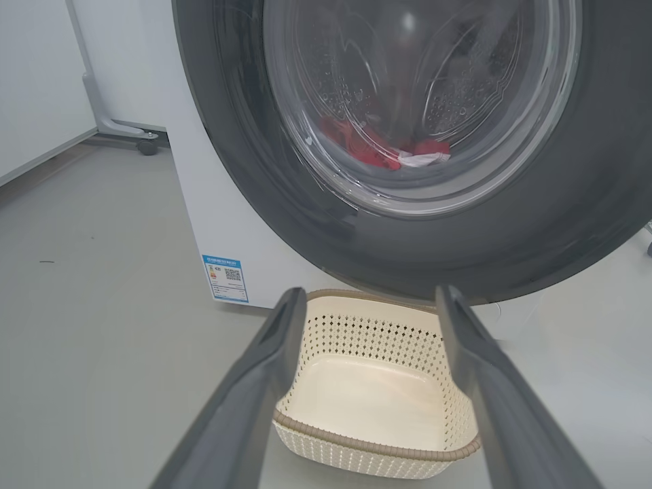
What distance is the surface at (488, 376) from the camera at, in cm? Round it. About 7 cm.
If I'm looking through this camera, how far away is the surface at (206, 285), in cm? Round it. About 70 cm.
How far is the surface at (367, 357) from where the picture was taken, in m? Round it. About 0.55 m.
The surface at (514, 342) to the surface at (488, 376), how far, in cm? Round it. About 64 cm.
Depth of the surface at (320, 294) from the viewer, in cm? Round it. About 50 cm.
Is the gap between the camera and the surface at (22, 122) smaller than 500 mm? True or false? False.
